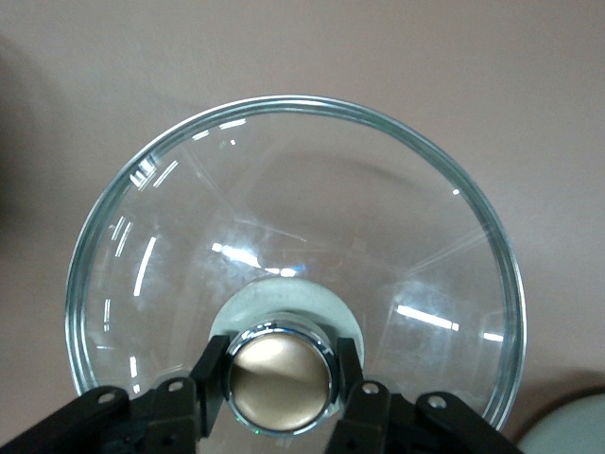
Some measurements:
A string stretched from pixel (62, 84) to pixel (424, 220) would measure 364mm.
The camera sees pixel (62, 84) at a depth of 328mm.
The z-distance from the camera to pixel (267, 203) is 350mm.
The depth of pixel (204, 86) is 336mm.
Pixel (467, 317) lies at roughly 372mm from the camera.
